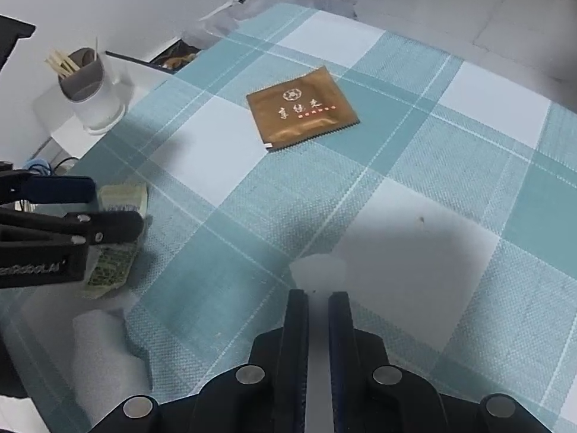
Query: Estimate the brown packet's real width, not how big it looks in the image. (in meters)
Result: 0.063m.
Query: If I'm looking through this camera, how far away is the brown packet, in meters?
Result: 0.244m.
